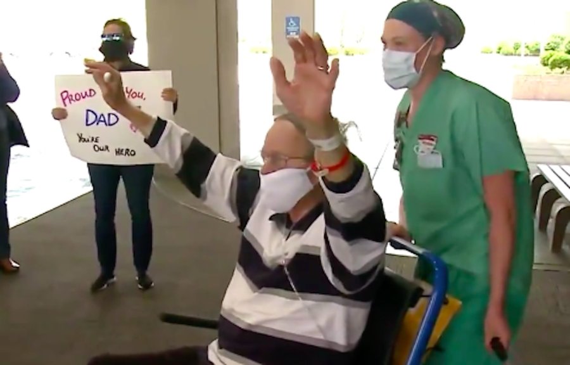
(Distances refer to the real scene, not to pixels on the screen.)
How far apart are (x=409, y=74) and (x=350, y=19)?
534 inches

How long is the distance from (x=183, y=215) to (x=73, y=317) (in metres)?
2.10

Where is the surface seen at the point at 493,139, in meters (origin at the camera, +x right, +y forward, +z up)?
(0.46, 1.56, 0.10)

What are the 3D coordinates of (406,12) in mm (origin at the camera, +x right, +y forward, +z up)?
(291, 1674, 404)

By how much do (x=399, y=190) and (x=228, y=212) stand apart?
4609 mm

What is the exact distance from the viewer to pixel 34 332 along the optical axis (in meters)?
3.40

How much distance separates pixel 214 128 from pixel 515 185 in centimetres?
542

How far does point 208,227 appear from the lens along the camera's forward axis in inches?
205

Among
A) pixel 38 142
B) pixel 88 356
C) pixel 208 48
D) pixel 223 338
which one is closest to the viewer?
pixel 223 338

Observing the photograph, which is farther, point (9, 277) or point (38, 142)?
point (38, 142)

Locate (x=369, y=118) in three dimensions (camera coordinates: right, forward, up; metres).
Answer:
(1.36, 11.26, 1.02)

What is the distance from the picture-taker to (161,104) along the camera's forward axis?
296cm

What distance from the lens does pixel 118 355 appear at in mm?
1837

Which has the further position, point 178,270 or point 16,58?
point 16,58

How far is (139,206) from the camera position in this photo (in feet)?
12.5

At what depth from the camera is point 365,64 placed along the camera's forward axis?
17250 millimetres

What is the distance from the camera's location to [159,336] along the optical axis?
10.9ft

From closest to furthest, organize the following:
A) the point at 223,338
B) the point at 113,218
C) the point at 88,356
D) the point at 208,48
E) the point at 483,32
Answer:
1. the point at 223,338
2. the point at 88,356
3. the point at 113,218
4. the point at 208,48
5. the point at 483,32

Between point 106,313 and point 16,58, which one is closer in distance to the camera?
point 106,313

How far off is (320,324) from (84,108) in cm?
185

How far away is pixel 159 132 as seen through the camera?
1879 mm

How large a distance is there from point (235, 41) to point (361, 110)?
551 cm

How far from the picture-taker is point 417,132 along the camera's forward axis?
67.2 inches
